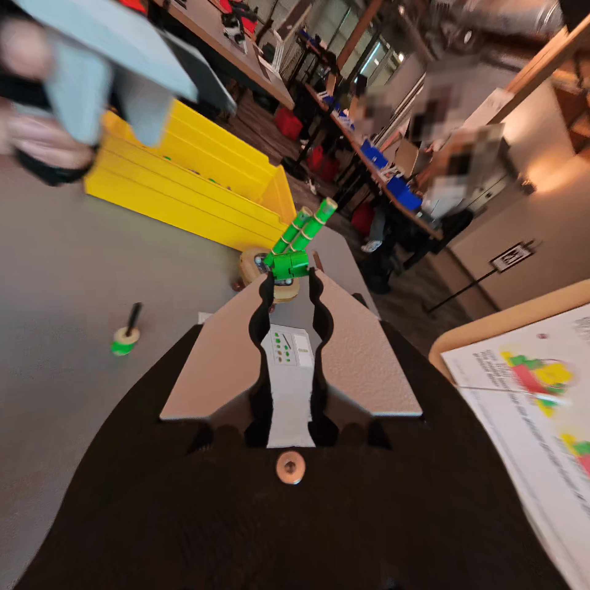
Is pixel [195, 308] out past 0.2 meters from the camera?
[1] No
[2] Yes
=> 2
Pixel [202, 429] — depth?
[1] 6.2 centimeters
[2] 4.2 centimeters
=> 1
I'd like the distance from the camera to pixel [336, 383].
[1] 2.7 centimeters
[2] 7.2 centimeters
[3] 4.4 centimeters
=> 2
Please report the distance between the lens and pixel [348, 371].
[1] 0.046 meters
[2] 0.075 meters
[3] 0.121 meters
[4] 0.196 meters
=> 2
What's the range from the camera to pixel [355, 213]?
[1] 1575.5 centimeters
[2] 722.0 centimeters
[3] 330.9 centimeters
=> 3
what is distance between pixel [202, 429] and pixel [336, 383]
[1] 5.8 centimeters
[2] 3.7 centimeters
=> 2
